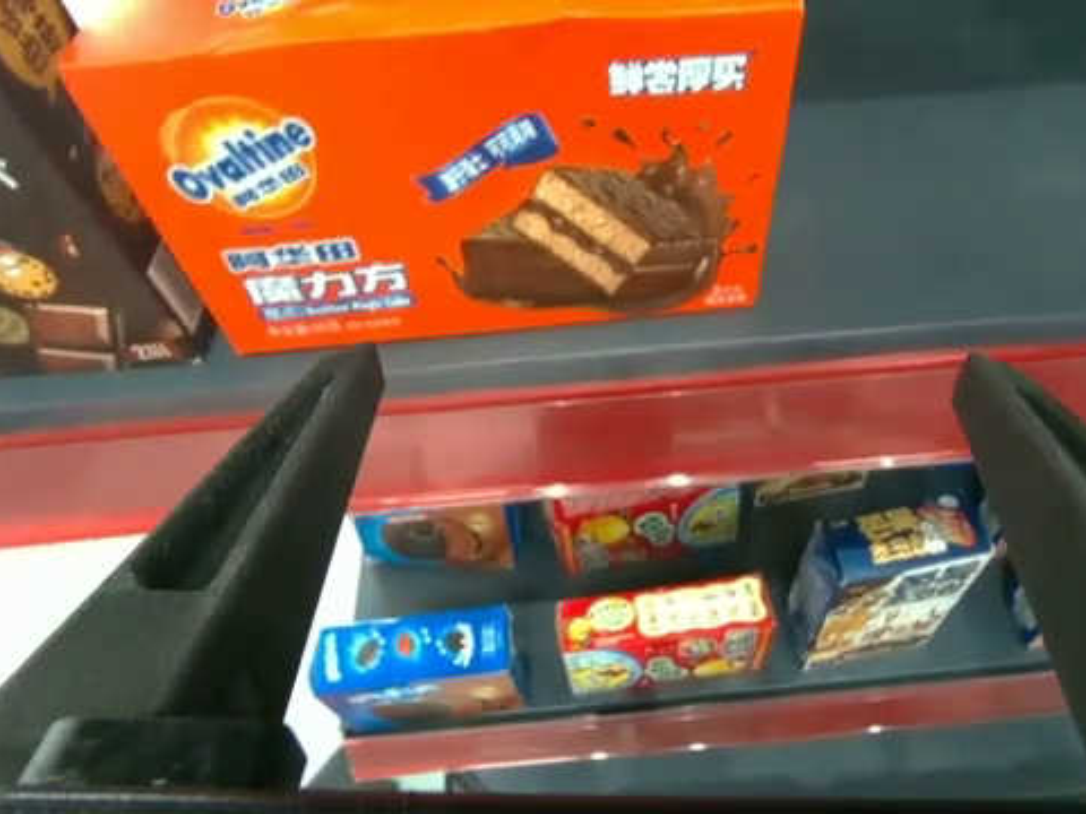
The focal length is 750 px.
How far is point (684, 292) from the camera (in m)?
0.24
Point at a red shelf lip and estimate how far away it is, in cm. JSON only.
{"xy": [496, 444], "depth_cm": 24.5}
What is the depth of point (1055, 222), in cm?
26.7
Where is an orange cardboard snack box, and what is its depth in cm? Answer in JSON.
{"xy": [435, 168], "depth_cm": 20.0}
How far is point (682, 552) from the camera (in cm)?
62.6
